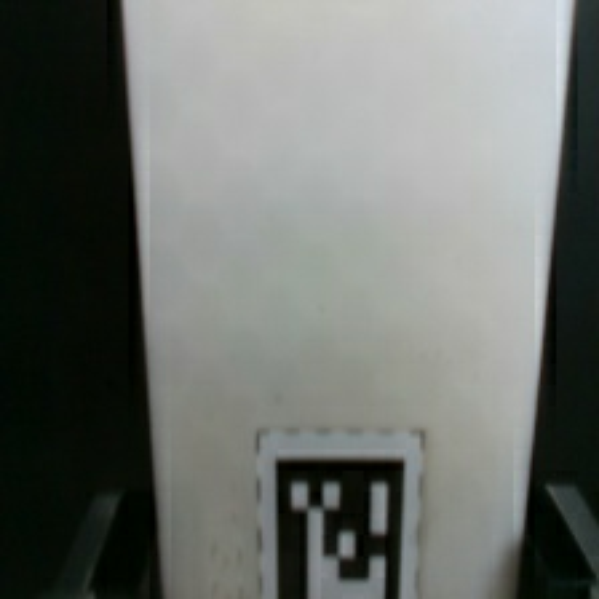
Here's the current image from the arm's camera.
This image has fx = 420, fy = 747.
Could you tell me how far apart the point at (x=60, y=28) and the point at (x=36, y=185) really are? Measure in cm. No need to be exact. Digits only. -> 5
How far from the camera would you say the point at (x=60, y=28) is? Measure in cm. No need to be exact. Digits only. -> 21
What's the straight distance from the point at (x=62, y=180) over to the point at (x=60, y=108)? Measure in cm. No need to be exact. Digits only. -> 2
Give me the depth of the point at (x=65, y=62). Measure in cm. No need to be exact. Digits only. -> 21
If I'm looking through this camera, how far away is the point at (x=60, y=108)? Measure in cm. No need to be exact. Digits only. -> 21
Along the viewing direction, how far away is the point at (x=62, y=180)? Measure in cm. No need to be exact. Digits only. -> 22
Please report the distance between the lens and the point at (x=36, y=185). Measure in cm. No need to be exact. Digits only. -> 22
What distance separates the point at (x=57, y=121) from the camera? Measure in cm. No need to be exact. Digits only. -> 21
